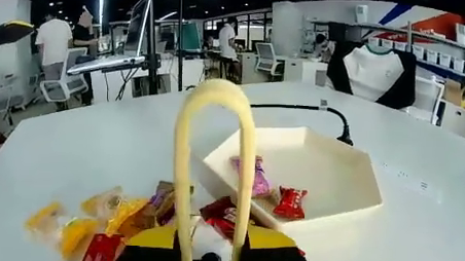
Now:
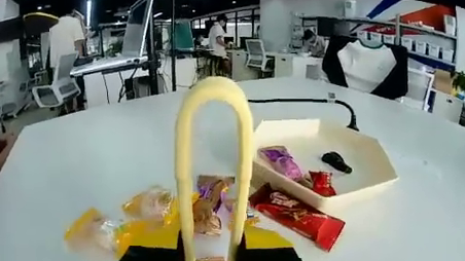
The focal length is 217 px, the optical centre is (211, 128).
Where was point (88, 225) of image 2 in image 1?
[45, 219]
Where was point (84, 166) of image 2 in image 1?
[62, 164]
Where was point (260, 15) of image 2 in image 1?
[272, 19]
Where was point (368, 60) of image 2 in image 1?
[375, 66]
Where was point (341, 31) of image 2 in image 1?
[352, 37]
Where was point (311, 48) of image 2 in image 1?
[321, 53]
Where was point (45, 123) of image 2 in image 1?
[42, 118]
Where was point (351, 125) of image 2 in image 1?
[342, 137]
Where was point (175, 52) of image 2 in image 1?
[182, 53]
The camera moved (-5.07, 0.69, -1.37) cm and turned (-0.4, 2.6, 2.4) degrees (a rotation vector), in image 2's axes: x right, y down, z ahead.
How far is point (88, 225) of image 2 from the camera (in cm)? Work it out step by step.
Match in image 1: (45, 219)
Lens distortion: too large to triangulate
Depth ≈ 15.6 cm
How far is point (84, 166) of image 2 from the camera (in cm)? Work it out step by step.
Match in image 1: (62, 164)
Lens distortion: too large to triangulate
Depth ≈ 27.1 cm
